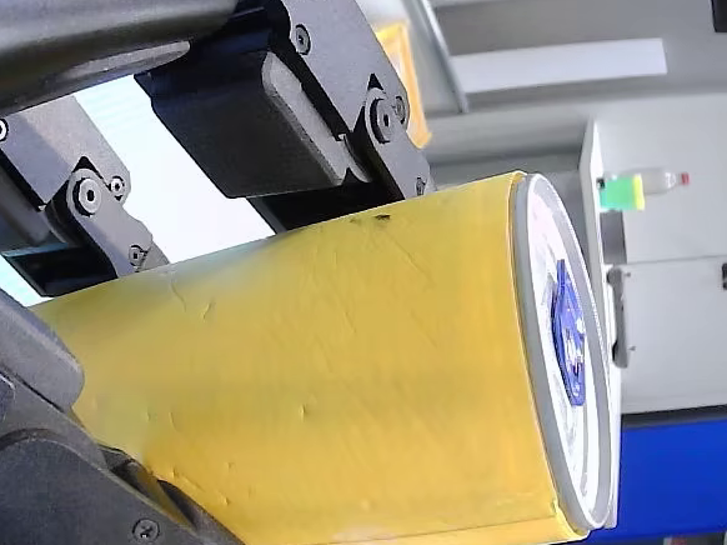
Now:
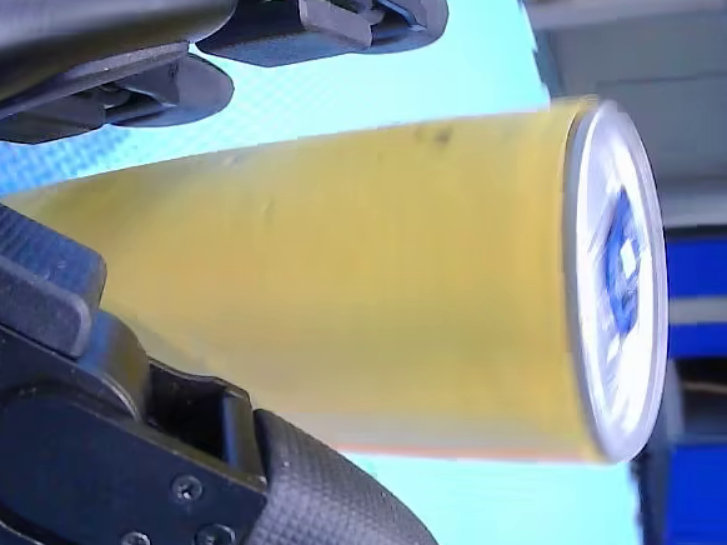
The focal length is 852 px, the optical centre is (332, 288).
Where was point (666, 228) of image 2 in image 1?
hidden
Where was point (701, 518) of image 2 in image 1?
out of view
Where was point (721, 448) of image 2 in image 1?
out of view
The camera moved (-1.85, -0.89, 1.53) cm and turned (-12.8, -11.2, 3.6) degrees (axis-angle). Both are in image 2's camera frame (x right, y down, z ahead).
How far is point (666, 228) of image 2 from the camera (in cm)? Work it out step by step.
Same point in image 1: hidden, so can't triangulate
Depth by eye: about 223.3 cm
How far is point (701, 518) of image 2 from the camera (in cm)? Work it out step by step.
Same point in image 1: out of view, so can't triangulate
Depth by eye: about 237.3 cm
